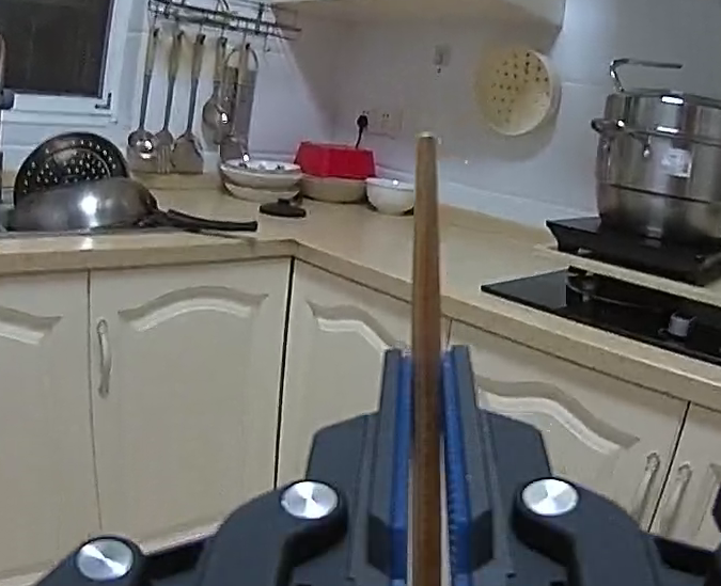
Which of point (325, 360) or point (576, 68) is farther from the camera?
point (576, 68)

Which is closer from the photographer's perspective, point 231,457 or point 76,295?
point 76,295

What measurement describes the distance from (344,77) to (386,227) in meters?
0.682

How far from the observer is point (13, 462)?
1.013 meters

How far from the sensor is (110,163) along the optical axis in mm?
1319

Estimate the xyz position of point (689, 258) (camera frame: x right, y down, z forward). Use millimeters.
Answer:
(497, -42, 911)

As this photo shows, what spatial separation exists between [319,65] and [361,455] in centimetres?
196.7

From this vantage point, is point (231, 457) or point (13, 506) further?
point (231, 457)

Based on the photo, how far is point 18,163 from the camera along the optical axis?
4.590 feet

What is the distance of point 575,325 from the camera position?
941 mm

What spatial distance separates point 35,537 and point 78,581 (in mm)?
1244

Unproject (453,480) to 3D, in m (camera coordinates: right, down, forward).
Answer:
(0.013, 0.027, 0.089)

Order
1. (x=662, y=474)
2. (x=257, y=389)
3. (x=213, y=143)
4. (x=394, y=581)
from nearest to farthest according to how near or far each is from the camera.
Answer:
(x=394, y=581) → (x=662, y=474) → (x=257, y=389) → (x=213, y=143)

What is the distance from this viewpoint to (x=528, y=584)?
0.073 m

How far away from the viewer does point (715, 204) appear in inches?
38.11

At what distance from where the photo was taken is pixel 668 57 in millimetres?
1266

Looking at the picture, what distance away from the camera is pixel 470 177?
169.7 cm

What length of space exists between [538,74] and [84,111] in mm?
1149

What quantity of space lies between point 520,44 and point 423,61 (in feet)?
1.088

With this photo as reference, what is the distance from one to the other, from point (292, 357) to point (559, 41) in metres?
0.965

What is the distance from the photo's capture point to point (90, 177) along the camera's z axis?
126.3cm

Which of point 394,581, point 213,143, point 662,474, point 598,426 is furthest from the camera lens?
point 213,143

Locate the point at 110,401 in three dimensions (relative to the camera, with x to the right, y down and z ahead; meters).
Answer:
(-0.452, 0.205, 1.124)
